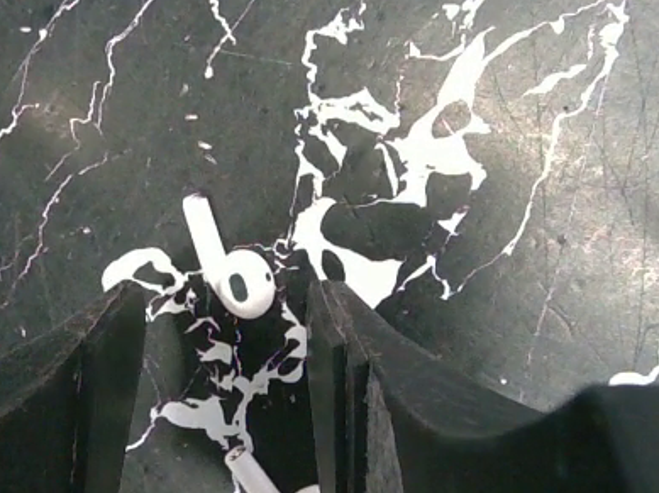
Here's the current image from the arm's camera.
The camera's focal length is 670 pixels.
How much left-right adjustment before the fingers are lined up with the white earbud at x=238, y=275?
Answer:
It comes to 0.1 inches to the right.
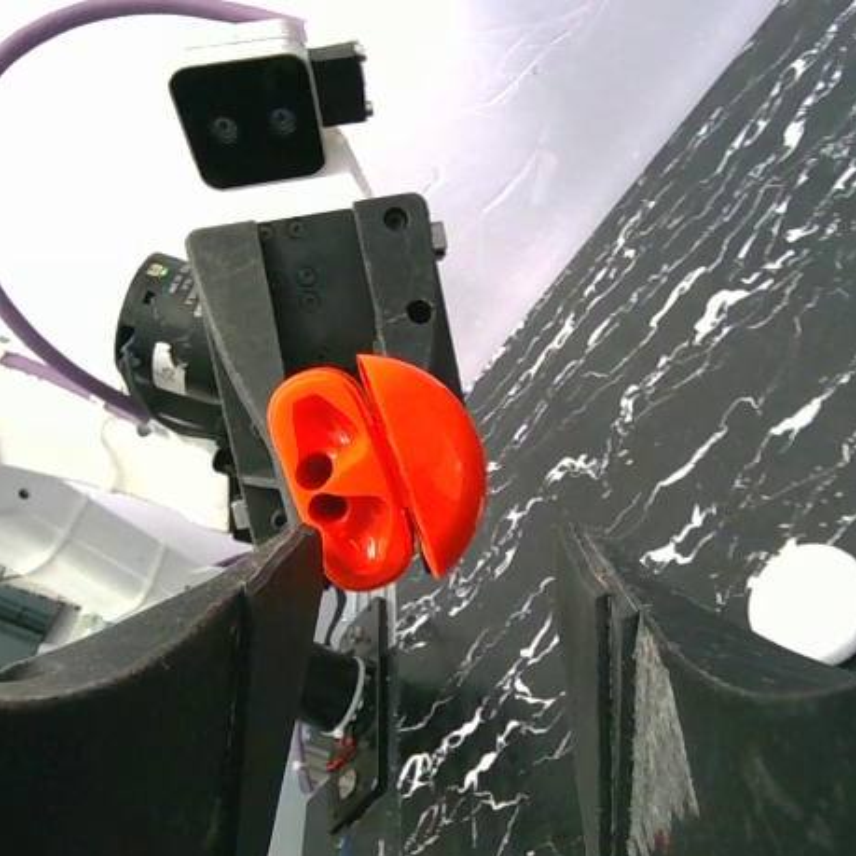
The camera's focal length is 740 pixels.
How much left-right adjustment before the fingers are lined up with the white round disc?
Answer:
It comes to 5.5 inches to the right.
